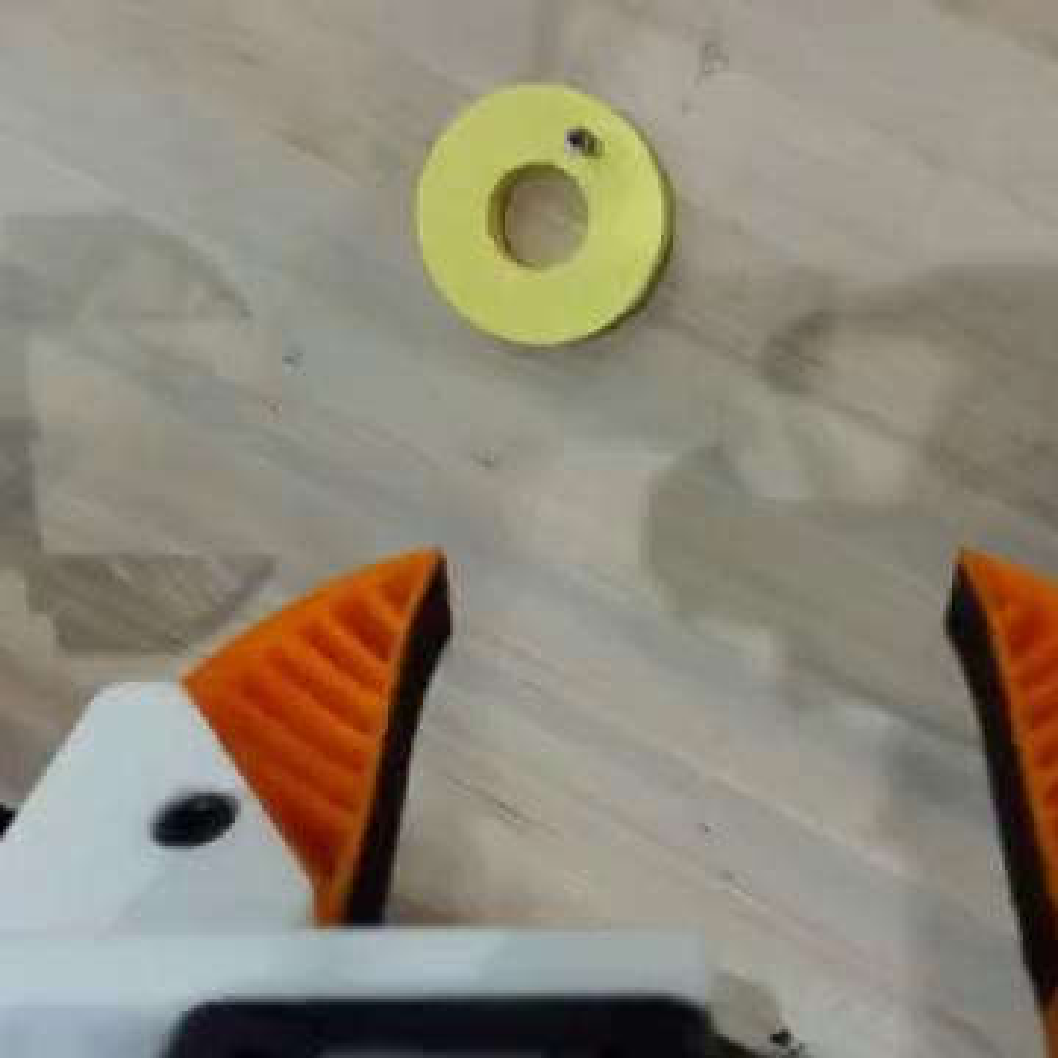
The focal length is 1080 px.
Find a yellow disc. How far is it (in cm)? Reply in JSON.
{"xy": [545, 213], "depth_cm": 38.9}
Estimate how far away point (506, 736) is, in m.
0.43
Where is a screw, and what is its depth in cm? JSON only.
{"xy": [577, 136], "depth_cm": 36.3}
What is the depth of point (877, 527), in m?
0.39
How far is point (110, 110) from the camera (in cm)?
40.9
